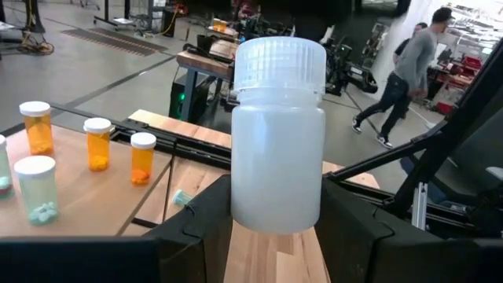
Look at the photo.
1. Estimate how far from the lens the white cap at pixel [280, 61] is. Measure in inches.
About 3.2 inches from the camera.
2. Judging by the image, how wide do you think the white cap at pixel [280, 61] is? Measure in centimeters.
Around 1.6 centimeters across.
